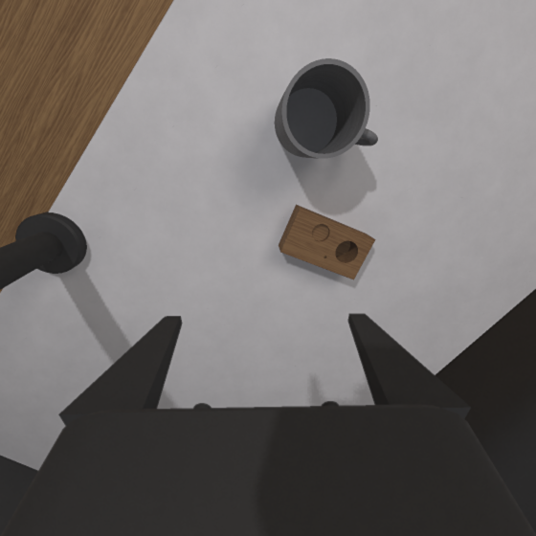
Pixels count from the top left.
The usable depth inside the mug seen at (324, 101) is 4.2 inches.
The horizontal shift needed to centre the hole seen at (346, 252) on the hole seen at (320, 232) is 2.0 inches.
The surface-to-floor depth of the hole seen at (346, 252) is 1.4 inches.
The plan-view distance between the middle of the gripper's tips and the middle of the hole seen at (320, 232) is 4.1 inches.
